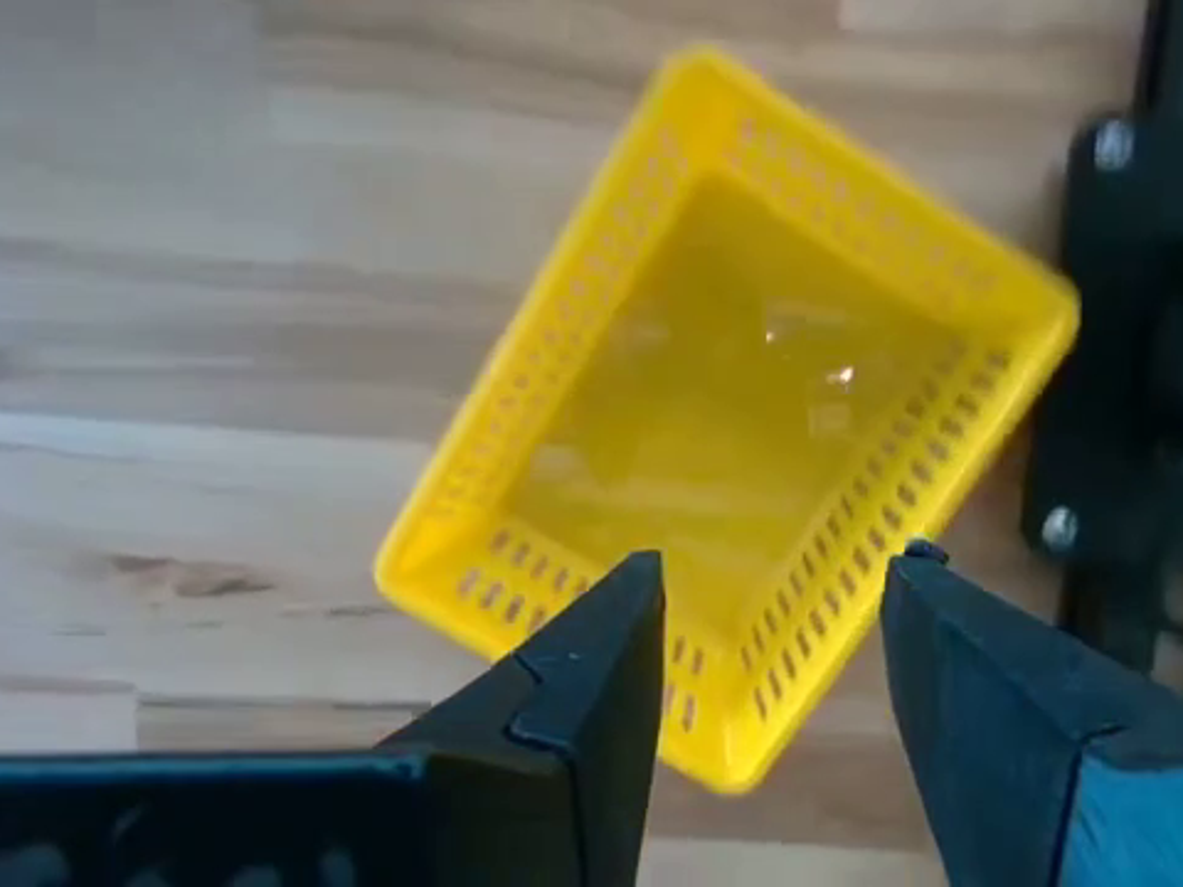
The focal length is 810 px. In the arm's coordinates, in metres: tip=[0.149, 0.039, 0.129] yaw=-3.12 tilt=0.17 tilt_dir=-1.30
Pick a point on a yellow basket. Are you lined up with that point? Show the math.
Yellow basket: at (782, 346)
Where the gripper would land: (758, 417)
Gap right in the picture ~ 0.006 m
Gap up in the picture ~ 0.022 m
Picture right, in the arm's axes = (cos(yaw), sin(yaw)) = (cos(-3.12), sin(-3.12)) = (-1.000, -0.022)
Picture up, in the arm's axes = (-sin(yaw), cos(yaw)) = (0.022, -1.000)
Move = gap right * picture right + gap up * picture up = 0.006 * (-1.000, -0.022) + 0.022 * (0.022, -1.000) = (-0.006, -0.022) m
Target = tip + move = (0.149, 0.039) + (-0.006, -0.022) = (0.143, 0.017) m
Length of the move = sqrt((-0.006)**2 + (-0.022)**2) = 0.023 m
Lined up (within 0.02 m)? 0.023 >= 0.02, so no
